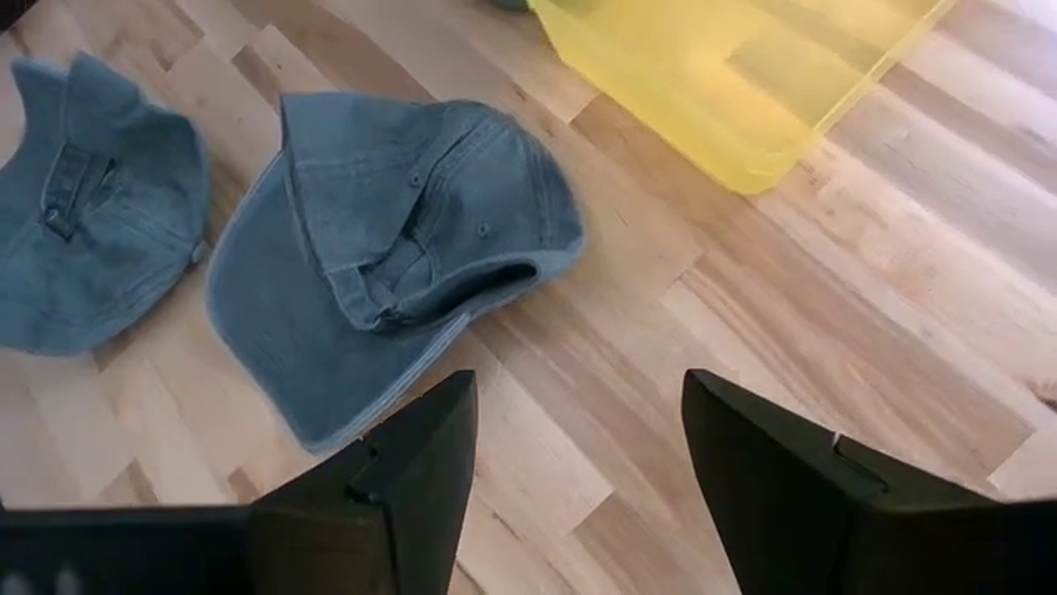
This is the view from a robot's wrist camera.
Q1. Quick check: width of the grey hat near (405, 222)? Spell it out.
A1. Two hundred twenty-five millimetres.

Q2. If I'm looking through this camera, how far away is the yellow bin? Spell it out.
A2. Three hundred twenty-four millimetres.

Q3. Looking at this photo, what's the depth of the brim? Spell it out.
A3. Three hundred twenty millimetres.

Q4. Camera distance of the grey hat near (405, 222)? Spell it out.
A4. Three hundred thirty-two millimetres.

